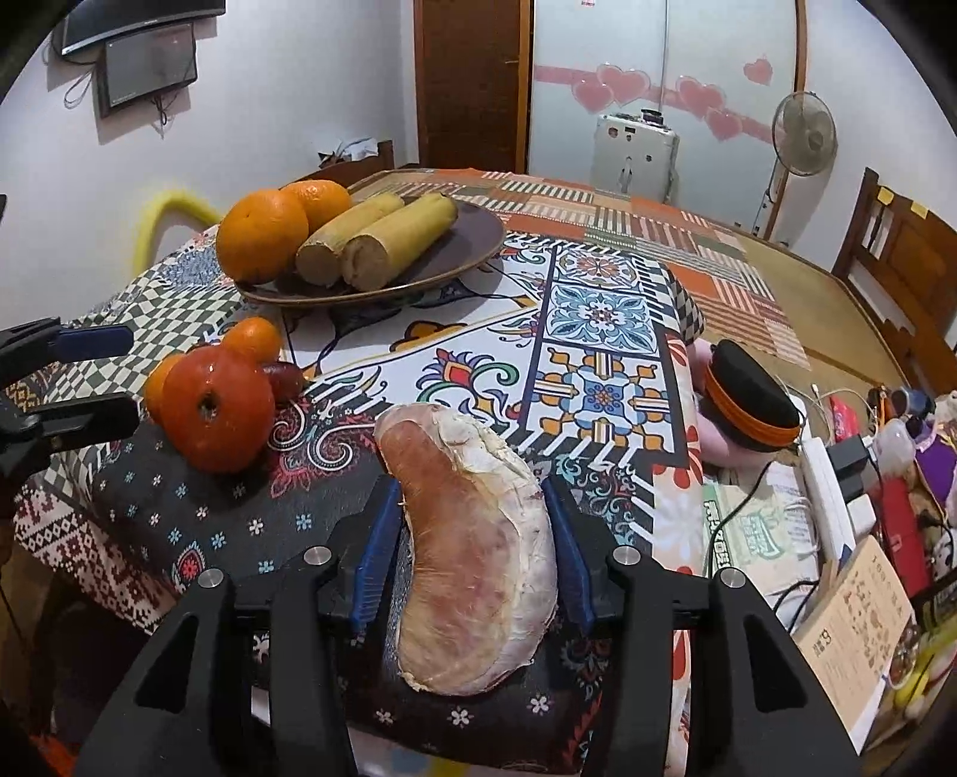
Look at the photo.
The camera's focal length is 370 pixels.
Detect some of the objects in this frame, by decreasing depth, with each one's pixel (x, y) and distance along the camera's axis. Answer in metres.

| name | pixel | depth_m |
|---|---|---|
| white suitcase | [633, 156] | 1.269 |
| wooden chair | [347, 174] | 1.041 |
| brown plate | [477, 235] | 0.245 |
| orange fruit | [322, 201] | 0.221 |
| yellow cylindrical food | [317, 260] | 0.197 |
| yellow cylindrical food | [386, 248] | 0.185 |
| orange fruit | [261, 235] | 0.174 |
| orange fruit | [256, 338] | 0.152 |
| dark red fruit | [287, 381] | 0.151 |
| orange fruit | [154, 385] | 0.124 |
| orange fruit | [219, 411] | 0.105 |

